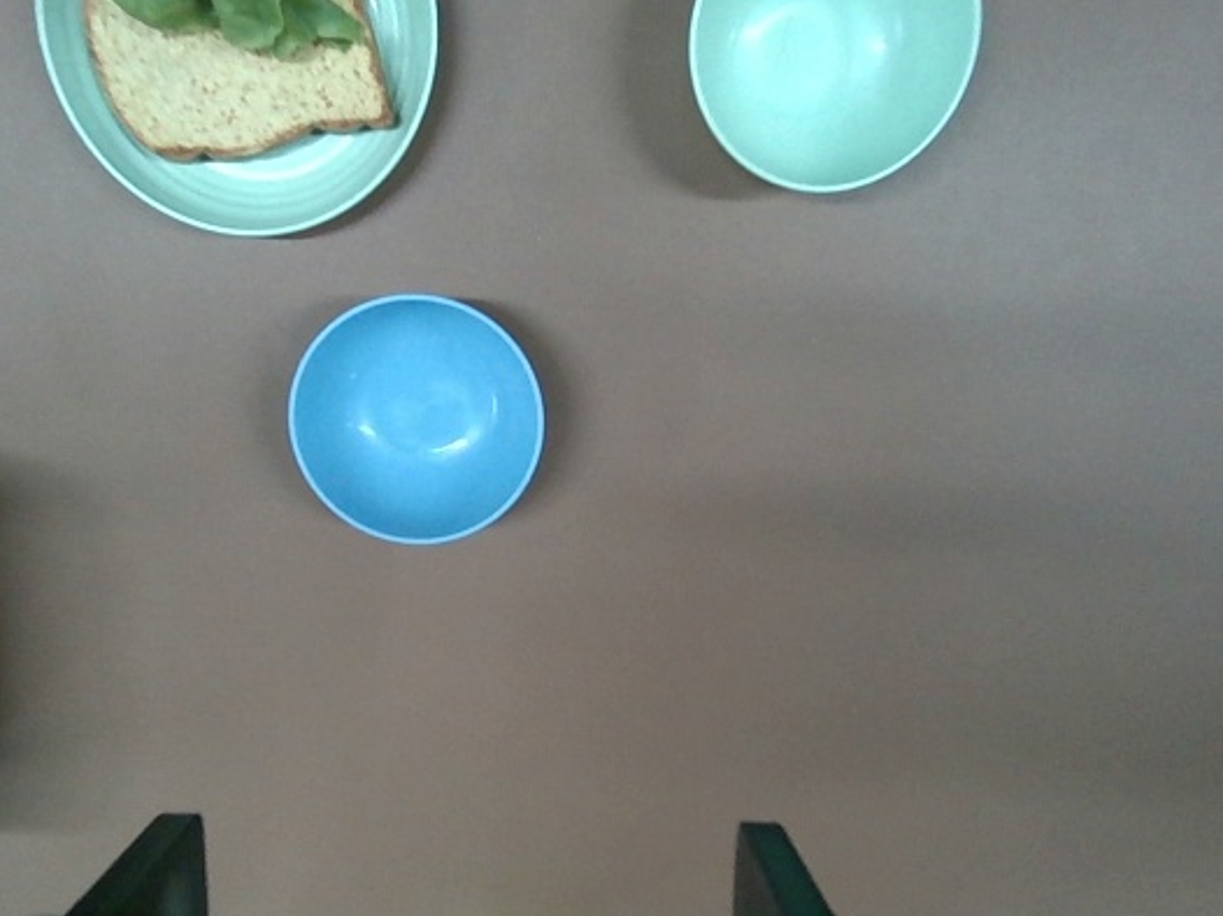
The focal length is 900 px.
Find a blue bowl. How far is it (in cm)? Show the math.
Location: (415, 403)
Endpoints: (289, 419), (542, 419)
Size in pixels = 542 - 289 = 253 px
Actual size ~ 13.5 cm
Depth = focal length * actual size / size in pixels = 900 * 13.5 / 253 = 48.0 cm
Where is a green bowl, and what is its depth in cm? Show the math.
Location: (833, 66)
Endpoints: (694, 76), (968, 76)
Size in pixels = 968 - 694 = 274 px
Actual size ~ 13.1 cm
Depth = focal length * actual size / size in pixels = 900 * 13.1 / 274 = 43.0 cm
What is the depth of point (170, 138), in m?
0.465
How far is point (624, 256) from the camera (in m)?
0.504
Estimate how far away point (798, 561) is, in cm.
56.1
